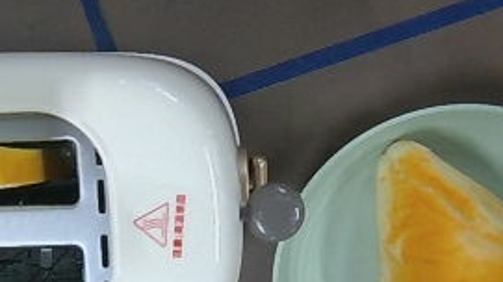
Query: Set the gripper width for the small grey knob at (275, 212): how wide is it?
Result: 2.3 centimetres
